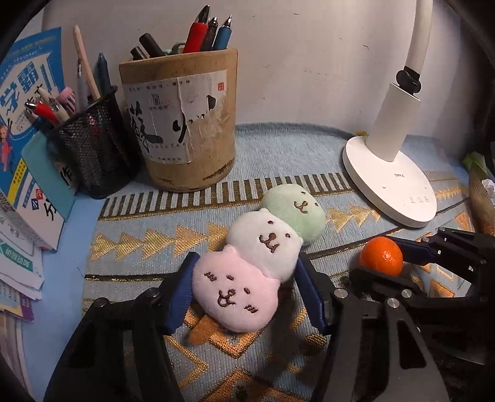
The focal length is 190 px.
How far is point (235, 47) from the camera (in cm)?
14.9
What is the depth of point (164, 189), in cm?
16.9
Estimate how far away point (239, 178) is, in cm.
18.6
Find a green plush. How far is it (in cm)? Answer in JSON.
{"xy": [291, 203], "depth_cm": 12.8}
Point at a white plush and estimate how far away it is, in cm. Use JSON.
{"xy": [262, 237], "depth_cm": 10.9}
